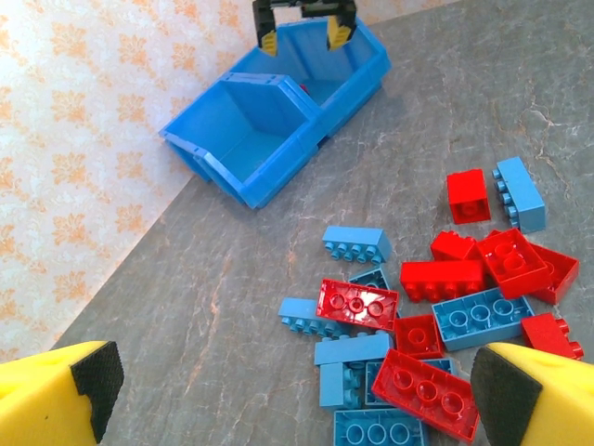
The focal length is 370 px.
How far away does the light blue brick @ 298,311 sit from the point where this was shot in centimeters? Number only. 34.0
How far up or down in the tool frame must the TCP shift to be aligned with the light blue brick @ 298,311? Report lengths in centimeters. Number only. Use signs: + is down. +15.0
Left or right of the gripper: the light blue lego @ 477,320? right
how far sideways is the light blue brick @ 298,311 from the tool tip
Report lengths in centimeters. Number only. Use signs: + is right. +0.1
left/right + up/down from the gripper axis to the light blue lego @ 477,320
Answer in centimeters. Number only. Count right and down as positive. +13.3, +10.8
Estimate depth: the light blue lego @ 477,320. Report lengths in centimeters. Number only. 26.7
